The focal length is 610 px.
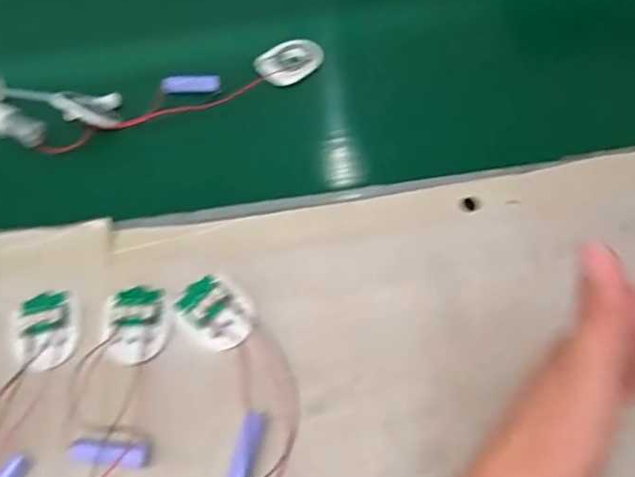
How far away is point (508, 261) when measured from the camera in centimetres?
46.7

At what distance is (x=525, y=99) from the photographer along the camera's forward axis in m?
0.92

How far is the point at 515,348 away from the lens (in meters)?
0.43

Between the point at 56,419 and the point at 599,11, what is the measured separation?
2.666 ft

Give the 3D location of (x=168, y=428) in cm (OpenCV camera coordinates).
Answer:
(-10.0, 12.7, 40.8)

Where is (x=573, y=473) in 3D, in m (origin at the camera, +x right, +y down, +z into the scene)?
(0.106, 0.097, 0.262)

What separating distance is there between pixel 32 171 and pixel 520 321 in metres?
0.65

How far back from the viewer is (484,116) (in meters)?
0.95

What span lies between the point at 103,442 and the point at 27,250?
0.568 feet

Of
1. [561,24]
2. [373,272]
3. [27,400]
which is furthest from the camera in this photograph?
[561,24]

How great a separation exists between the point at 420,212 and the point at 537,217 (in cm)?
8.8

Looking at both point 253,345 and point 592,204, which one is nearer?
point 253,345

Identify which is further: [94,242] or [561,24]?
[561,24]

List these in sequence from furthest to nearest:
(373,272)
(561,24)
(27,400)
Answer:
(561,24)
(373,272)
(27,400)

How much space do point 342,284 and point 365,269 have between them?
0.02 meters

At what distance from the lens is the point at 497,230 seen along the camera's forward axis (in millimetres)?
481

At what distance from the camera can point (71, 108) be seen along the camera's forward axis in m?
0.53

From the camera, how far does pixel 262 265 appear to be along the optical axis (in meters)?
0.47

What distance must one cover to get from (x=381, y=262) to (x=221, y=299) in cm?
12.6

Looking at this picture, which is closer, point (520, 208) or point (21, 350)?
point (21, 350)

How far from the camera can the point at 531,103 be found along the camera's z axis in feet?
3.01

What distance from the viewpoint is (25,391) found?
0.42m

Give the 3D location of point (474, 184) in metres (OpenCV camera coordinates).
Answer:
(0.128, -0.044, 0.503)
